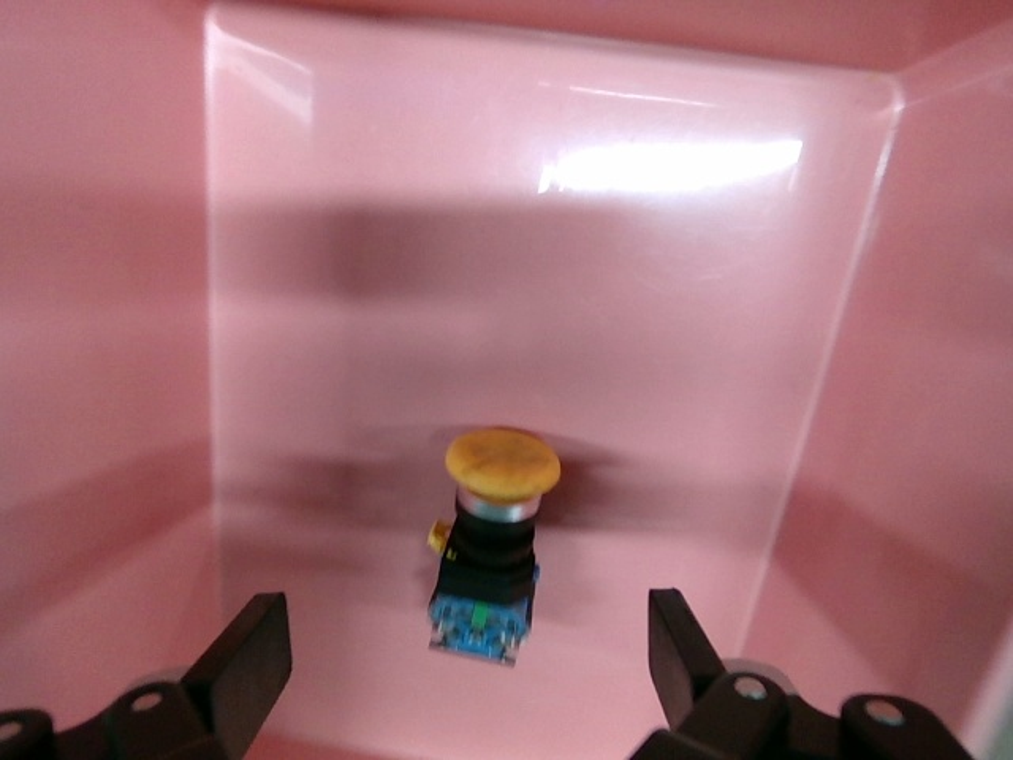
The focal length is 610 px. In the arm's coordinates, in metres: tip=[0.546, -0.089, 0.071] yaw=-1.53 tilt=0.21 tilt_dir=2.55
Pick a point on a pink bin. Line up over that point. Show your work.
Pink bin: pixel (690, 241)
Spot straight below the gripper: (491, 530)
Offset right in the picture ≈ 0.063 m
Offset up in the picture ≈ 0.092 m
Picture right, in the arm's axes = (cos(yaw), sin(yaw)) = (cos(-1.53), sin(-1.53)) = (0.041, -0.999)
Picture up, in the arm's axes = (-sin(yaw), cos(yaw)) = (0.999, 0.041)
Move = offset right × picture right + offset up × picture up = 0.063 × (0.041, -0.999) + 0.092 × (0.999, 0.041) = (0.094, -0.059) m
Goal = tip + move = (0.546, -0.089) + (0.094, -0.059) = (0.640, -0.148) m
Length of the move = √(0.094² + (-0.059)²) = 0.111 m
Already lined up (within 0.02 m)? 0.111 ≥ 0.02, so no
